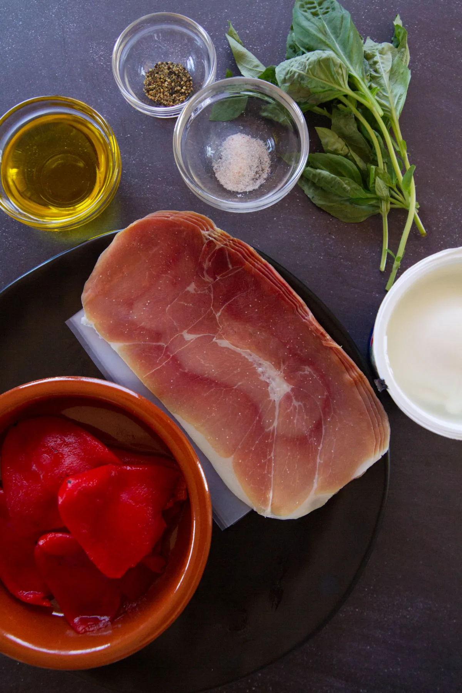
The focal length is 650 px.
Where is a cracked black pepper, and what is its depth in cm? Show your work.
Location: (168, 84)
Edge pixels: (144, 84), (191, 84)
Size in the image = 191 - 144 = 47 px
Actual size ≈ 2.9 cm
Distance from the camera = focal length * actual size / size in the image = 650 * 2.9 / 47 = 40.1 cm
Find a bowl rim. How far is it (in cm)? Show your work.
Location: (258, 88)
Edge pixels: (240, 77), (243, 211)
Size in the image = sqrt((243 - 240)^2 + (211 - 77)^2) = 134 px
Actual size ≈ 8.1 cm
Distance from the camera = focal length * actual size / size in the image = 650 * 8.1 / 134 = 39.3 cm
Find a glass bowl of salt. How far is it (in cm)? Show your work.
Location: (241, 143)
Edge pixels: (188, 186), (294, 102)
Size in the image = sqrt((294 - 188)^2 + (186 - 102)^2) = 135 px
Actual size ≈ 8.3 cm
Distance from the camera = focal length * actual size / size in the image = 650 * 8.3 / 135 = 40.0 cm
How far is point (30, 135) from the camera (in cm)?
39.4
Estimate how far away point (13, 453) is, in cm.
33.4
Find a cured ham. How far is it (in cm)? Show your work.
Location: (236, 361)
Edge pixels: (117, 234), (346, 482)
Size in the image = sqrt((346 - 117)^2 + (482 - 234)^2) = 338 px
Actual size ≈ 18.9 cm
Distance from the camera = focal length * actual size / size in the image = 650 * 18.9 / 338 = 36.3 cm
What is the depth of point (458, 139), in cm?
41.3
